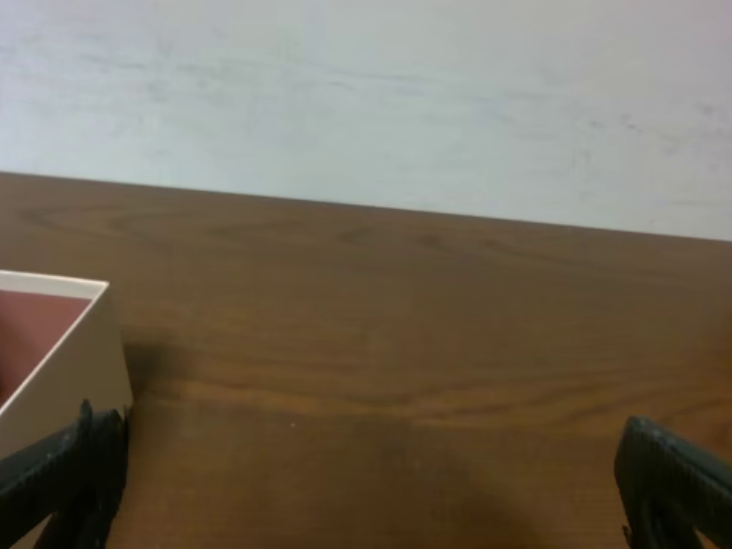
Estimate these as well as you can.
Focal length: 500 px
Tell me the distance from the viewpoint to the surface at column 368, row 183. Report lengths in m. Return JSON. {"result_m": 0.608}
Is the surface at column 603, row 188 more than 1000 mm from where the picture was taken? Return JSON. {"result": false}
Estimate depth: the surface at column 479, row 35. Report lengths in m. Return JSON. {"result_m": 0.518}
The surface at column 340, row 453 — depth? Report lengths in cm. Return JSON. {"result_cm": 29.8}
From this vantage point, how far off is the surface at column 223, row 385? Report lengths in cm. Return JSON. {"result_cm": 33.7}
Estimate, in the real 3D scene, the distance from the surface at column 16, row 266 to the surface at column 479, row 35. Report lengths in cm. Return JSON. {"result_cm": 49.8}
